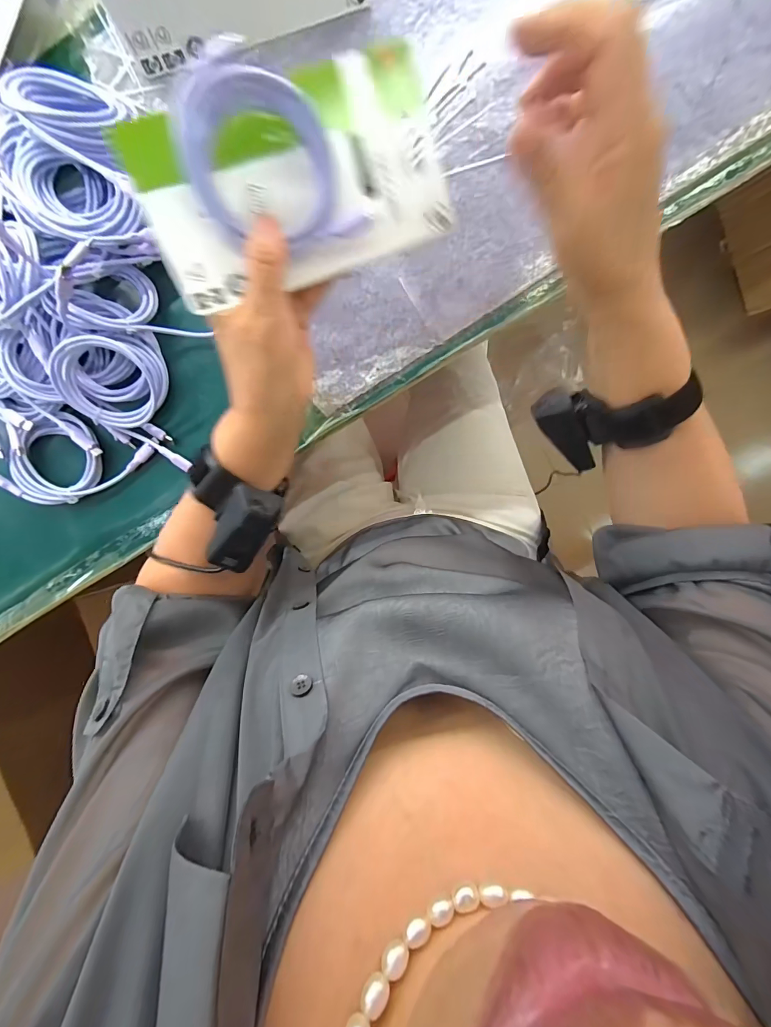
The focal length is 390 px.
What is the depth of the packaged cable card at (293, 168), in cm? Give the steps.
Edges: (138, 202), (425, 95)
True size ≈ 17.9 cm
Size in pixels = √((425 − 138)² + (202 − 95)²) = 306 px
Depth = focal length × true size ÷ size in pixels = 390 × 17.9 ÷ 306 = 22.8 cm
